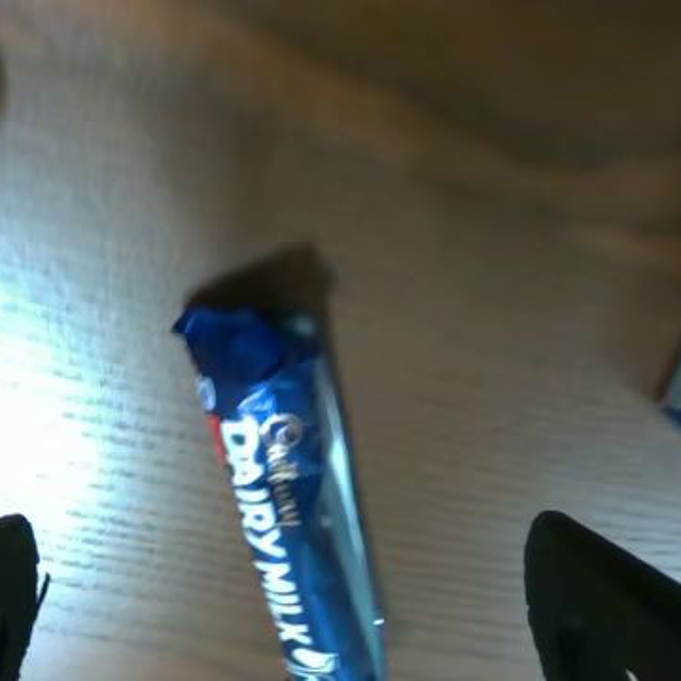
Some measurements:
**How far ahead of your fingertips is the blue packet at pixel <267, 386>, counting only the way the gripper faces?**
5.6 cm.

